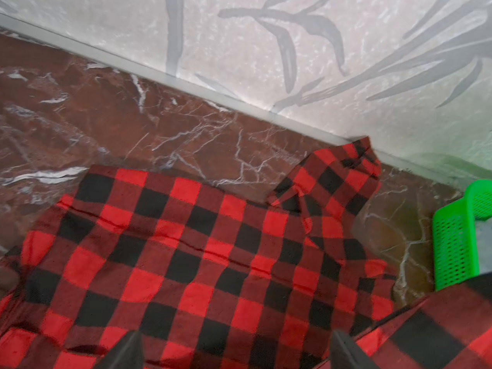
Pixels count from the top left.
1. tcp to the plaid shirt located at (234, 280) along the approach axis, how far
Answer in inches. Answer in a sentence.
Counting only the direction the gripper points, the plaid shirt located at (234, 280) is ahead of the jaw tips by 9.6 in.
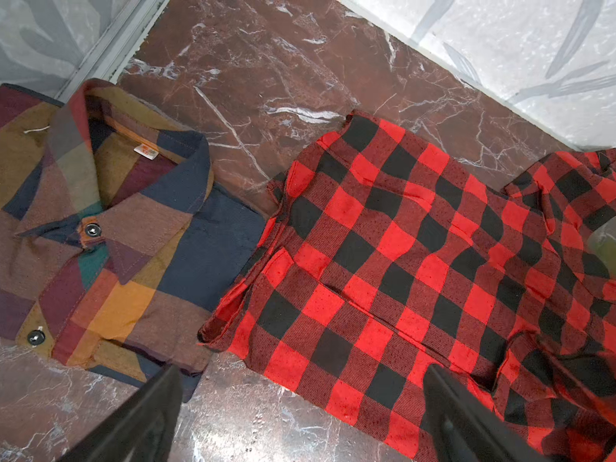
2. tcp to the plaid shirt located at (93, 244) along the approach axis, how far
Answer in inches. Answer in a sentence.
Counting only the direction the gripper points, the plaid shirt located at (93, 244) is ahead of the jaw tips by 6.1 in.
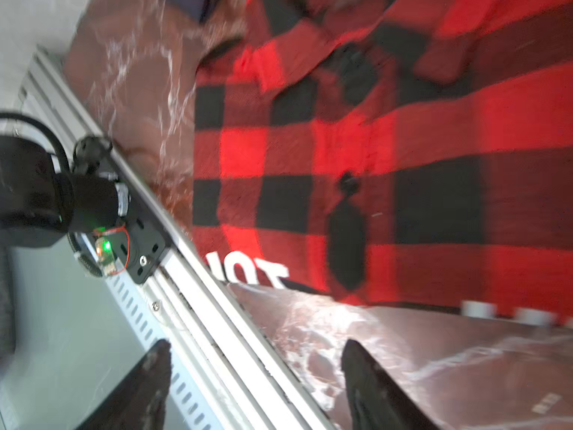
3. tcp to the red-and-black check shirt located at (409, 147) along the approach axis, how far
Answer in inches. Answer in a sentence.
Counting only the direction the gripper points, the red-and-black check shirt located at (409, 147) is ahead of the jaw tips by 3.0 in.
